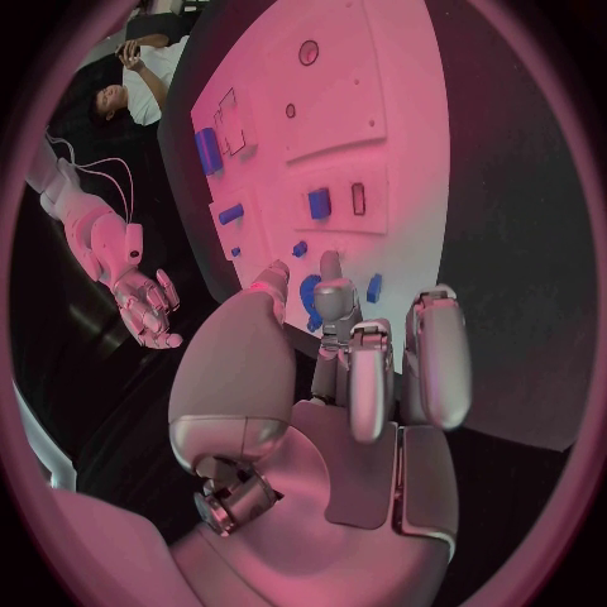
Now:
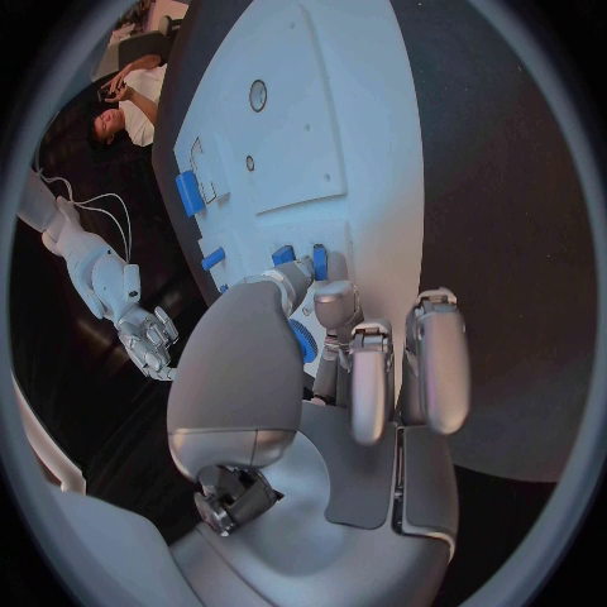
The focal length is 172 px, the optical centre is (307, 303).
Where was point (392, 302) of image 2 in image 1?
[423, 240]
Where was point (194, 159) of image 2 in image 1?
[221, 113]
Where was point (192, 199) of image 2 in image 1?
[211, 155]
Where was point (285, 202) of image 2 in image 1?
[326, 145]
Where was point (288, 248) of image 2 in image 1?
[323, 190]
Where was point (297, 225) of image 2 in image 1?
[336, 167]
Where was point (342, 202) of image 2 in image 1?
[383, 146]
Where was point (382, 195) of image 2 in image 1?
[417, 142]
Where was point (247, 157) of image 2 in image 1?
[288, 105]
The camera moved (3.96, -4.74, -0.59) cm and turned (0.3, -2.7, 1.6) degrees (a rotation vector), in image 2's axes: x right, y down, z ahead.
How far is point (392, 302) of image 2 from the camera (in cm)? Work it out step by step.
Same point in image 1: (423, 240)
Lens distortion: too large to triangulate
Estimated depth ≈ 13.2 cm
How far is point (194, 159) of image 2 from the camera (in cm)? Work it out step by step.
Same point in image 1: (221, 113)
Lens distortion: too large to triangulate
Estimated depth ≈ 17.6 cm
